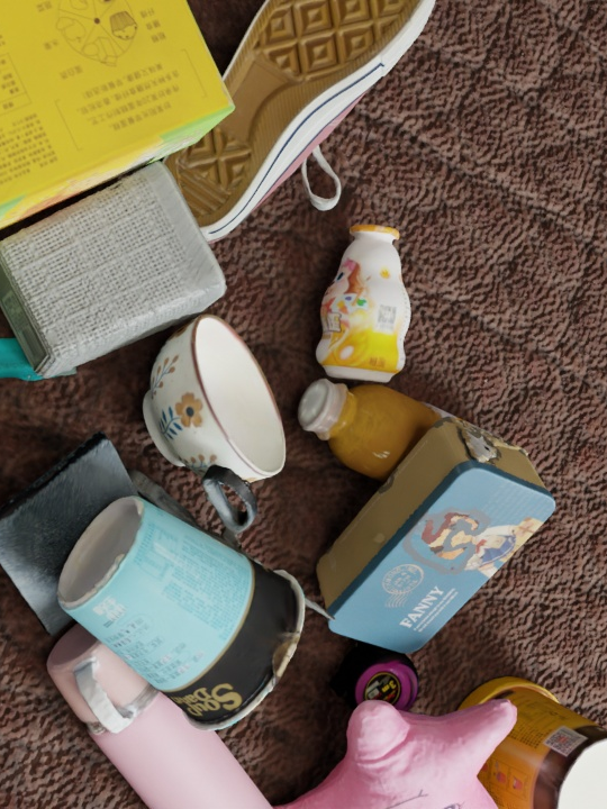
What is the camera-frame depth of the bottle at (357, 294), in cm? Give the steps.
Opposite edges: (373, 224), (356, 380)
True size across the line of sight ≈ 11.2 cm
Size in the image = sqrt((373 - 356)^2 + (380 - 224)^2) = 157 px
Focal length ≈ 1030 px
Depth = focal length * true size / size in the image = 1030 * 11.2 / 157 = 73.5 cm
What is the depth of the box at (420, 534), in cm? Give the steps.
Opposite edges: (514, 445), (346, 637)
True size across the line of sight ≈ 17.9 cm
Size in the image = sqrt((514 - 346)^2 + (637 - 445)^2) = 255 px
Depth = focal length * true size / size in the image = 1030 * 17.9 / 255 = 72.3 cm
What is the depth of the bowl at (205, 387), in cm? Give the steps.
Opposite edges: (204, 314), (203, 474)
True size across the line of sight ≈ 10.5 cm
Size in the image = sqrt((204 - 203)^2 + (474 - 314)^2) = 160 px
Depth = focal length * true size / size in the image = 1030 * 10.5 / 160 = 67.6 cm
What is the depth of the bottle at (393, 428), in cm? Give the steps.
Opposite edges: (313, 381), (496, 455)
True size across the line of sight ≈ 14.4 cm
Size in the image = sqrt((496 - 313)^2 + (455 - 381)^2) = 197 px
Depth = focal length * true size / size in the image = 1030 * 14.4 / 197 = 75.3 cm
